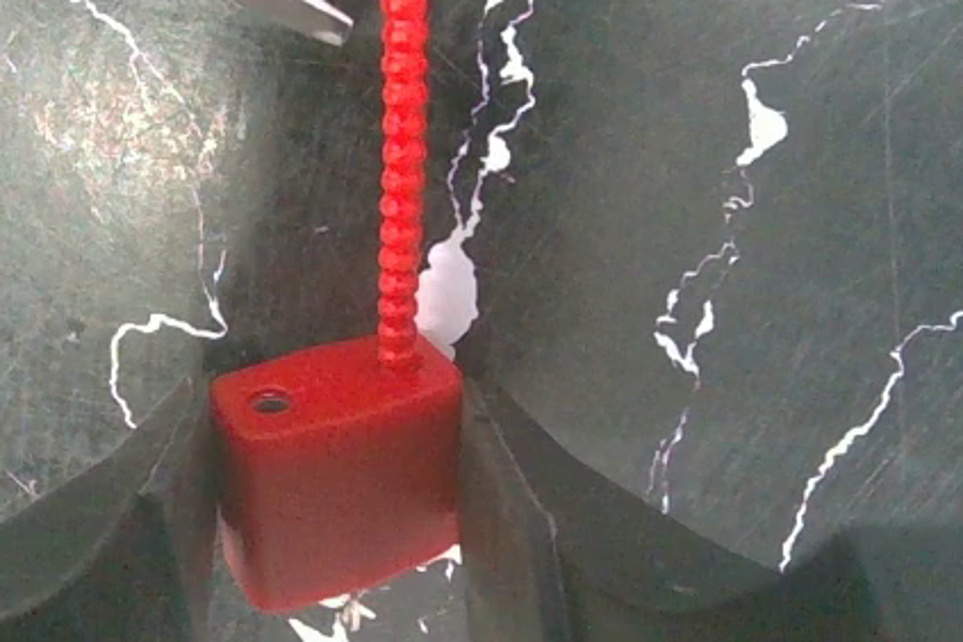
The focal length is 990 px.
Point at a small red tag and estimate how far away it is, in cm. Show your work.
Pixel: (338, 424)
Edges: (333, 345), (352, 590)
Size in the image = √((352 − 333)² + (590 − 345)²) = 246 px
Physical size ≈ 3.5 cm
Depth = focal length × physical size ÷ size in the image = 990 × 3.5 ÷ 246 = 14.1 cm
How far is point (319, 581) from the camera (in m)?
0.138
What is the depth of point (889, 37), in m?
0.124
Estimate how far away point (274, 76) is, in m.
0.131
